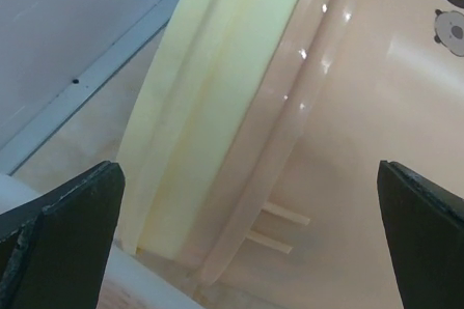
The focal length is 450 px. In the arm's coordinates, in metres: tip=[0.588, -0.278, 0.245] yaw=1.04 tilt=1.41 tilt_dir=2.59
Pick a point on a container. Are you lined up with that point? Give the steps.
Container: pixel (352, 57)
Where the gripper would land if lowered vertically: (239, 200)
Offset right in the image: about 0.038 m
Offset up in the image: about 0.044 m
Image right, in the arm's axes = (cos(yaw), sin(yaw)) = (cos(1.04), sin(1.04)) = (0.506, 0.862)
Image up, in the arm's axes = (-sin(yaw), cos(yaw)) = (-0.862, 0.506)
Move = offset right * image right + offset up * image up = 0.038 * (0.506, 0.862) + 0.044 * (-0.862, 0.506) = (-0.019, 0.055) m
Goal = tip + move = (0.588, -0.278) + (-0.019, 0.055) = (0.569, -0.223) m
Length of the move = sqrt((-0.019)^2 + 0.055^2) = 0.058 m
Lined up (within 0.02 m)? 0.058 >= 0.02, so no
